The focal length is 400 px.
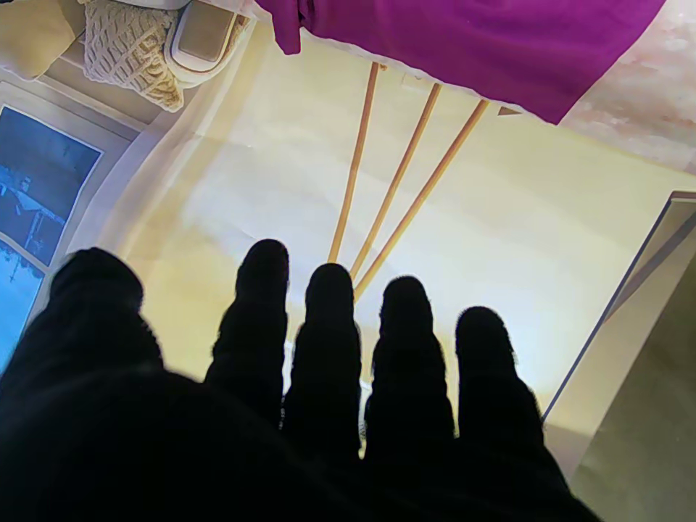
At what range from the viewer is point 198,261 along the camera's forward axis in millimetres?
617

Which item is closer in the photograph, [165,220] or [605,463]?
[605,463]

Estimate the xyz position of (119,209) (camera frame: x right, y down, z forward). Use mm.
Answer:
(-372, -84, 608)

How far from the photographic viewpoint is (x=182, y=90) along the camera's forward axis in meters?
0.65

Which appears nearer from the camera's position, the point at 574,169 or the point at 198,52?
the point at 574,169

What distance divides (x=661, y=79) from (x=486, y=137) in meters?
0.23

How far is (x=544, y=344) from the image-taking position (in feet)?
1.72

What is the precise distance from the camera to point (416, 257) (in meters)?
0.57

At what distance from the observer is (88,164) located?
624 mm

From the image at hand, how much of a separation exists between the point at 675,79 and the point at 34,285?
2.841 feet

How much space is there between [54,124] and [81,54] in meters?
0.15

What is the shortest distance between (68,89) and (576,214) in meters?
0.82

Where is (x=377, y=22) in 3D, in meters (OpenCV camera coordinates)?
(0.026, -0.218, 0.363)

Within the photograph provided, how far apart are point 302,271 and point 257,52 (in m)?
0.36

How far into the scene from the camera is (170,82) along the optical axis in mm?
654

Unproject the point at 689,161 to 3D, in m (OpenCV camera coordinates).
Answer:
(0.340, -0.099, 0.426)

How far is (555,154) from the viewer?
0.51m

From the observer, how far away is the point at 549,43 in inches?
11.84

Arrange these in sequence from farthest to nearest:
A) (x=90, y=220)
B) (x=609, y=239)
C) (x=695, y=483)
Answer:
1. (x=90, y=220)
2. (x=609, y=239)
3. (x=695, y=483)

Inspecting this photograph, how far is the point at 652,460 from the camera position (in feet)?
0.51

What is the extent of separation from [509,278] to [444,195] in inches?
5.39

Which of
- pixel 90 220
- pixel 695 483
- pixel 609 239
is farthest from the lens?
pixel 90 220
